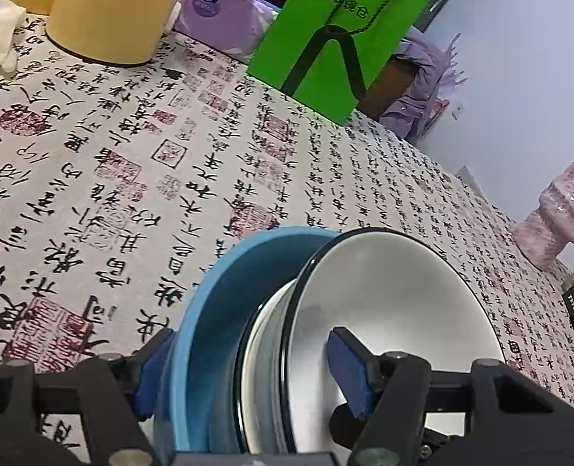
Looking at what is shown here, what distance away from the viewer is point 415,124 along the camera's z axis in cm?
133.9

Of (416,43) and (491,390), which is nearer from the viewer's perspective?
(491,390)

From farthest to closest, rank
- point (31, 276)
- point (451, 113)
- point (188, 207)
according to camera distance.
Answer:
1. point (451, 113)
2. point (188, 207)
3. point (31, 276)

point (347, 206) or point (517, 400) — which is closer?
point (517, 400)

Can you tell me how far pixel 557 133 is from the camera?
4.257 feet

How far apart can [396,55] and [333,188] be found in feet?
3.081

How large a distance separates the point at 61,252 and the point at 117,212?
0.193 ft

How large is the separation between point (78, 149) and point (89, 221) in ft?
0.255

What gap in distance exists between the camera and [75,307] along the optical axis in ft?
0.699

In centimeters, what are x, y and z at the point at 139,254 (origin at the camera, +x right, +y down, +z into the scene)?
(-9.7, 1.4, 26.6)

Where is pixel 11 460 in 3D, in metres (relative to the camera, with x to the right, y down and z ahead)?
(-0.043, 0.036, 0.049)

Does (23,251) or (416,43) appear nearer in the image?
(23,251)

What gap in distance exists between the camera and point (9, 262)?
206 millimetres

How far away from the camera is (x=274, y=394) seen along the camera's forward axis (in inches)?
4.27

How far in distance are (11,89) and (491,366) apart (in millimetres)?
388

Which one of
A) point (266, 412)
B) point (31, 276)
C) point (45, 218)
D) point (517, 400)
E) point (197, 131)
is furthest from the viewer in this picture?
point (197, 131)

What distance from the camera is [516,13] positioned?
178.6 centimetres

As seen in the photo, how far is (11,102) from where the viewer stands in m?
0.290

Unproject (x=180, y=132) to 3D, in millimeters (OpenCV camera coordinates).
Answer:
(-101, -97, 389)

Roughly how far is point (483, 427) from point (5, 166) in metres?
0.307

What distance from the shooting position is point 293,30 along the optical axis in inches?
22.33

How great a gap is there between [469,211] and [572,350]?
0.324 metres

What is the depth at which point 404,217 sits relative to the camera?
53.8cm
